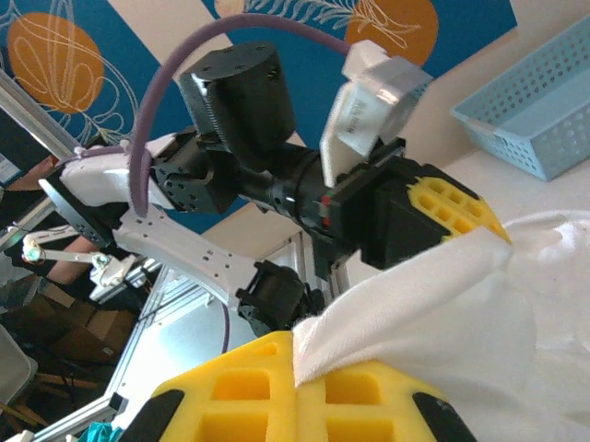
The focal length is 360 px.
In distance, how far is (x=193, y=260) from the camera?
46.7 centimetres

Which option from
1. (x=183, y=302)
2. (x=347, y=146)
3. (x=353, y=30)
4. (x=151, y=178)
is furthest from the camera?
(x=183, y=302)

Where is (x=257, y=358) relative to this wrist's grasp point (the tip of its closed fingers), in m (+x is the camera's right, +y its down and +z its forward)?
(-0.009, -0.005, -0.018)

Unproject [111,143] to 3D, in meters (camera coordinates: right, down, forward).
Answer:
(-0.352, -0.151, 0.696)

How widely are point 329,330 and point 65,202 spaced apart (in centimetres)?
45.8

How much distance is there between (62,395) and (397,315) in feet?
10.712

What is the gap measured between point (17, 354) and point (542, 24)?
3094 mm

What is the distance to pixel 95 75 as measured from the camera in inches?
24.96

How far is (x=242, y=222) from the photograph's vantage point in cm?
79.4

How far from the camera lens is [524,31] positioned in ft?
2.002

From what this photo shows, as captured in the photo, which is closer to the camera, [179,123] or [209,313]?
[179,123]

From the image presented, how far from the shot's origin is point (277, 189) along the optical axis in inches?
10.30

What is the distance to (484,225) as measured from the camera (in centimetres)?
20.1

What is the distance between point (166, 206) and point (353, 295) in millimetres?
298

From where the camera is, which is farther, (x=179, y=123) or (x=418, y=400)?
(x=179, y=123)

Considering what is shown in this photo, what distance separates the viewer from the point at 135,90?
64.9cm

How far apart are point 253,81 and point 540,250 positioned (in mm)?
361

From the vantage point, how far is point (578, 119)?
44.5 centimetres

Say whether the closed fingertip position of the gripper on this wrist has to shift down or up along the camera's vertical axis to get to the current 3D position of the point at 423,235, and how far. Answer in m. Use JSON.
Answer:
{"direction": "up", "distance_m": 0.026}

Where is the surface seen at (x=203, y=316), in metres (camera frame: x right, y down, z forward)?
(-0.199, 0.211, 0.800)

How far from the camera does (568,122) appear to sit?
1.461 ft

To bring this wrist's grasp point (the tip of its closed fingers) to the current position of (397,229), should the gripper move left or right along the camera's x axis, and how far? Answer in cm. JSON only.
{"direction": "right", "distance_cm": 5.9}

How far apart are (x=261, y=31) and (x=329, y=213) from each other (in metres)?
0.507

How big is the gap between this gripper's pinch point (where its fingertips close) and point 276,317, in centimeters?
36.6

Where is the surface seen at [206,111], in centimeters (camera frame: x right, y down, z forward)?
(-6.0, -7.6, 25.0)

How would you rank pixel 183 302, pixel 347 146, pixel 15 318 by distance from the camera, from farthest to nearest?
pixel 15 318
pixel 183 302
pixel 347 146
